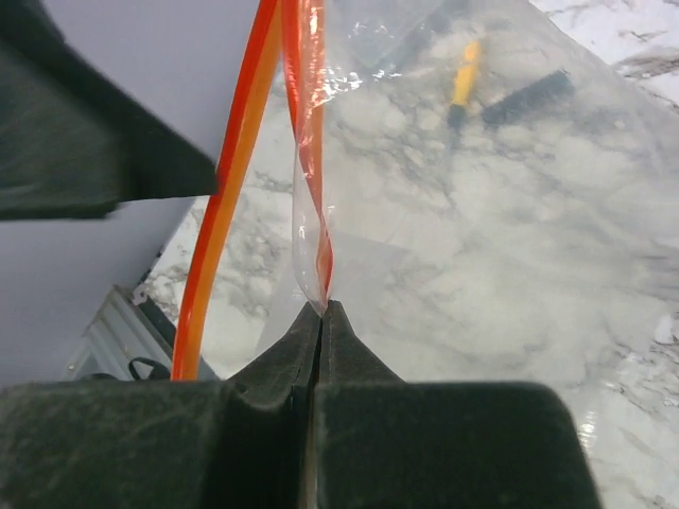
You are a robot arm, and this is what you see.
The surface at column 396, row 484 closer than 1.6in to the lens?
yes
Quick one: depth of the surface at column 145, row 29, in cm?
53.0cm
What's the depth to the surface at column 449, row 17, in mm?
474mm
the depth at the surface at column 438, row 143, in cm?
42.3cm
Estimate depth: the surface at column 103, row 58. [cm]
51.1cm
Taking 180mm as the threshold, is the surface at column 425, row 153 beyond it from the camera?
yes
